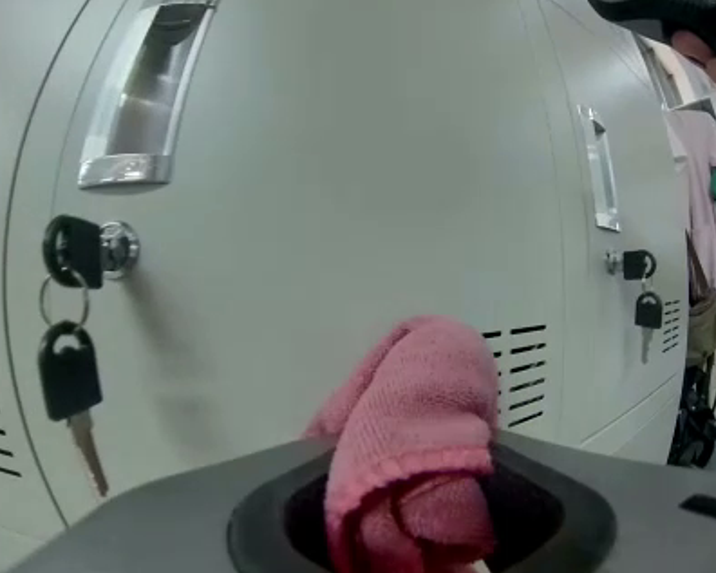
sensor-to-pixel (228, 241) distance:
9.9 centimeters
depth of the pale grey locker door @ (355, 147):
11.0 centimeters
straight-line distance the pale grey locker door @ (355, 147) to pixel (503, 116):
9.5 centimeters
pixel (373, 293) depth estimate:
11.1 centimeters
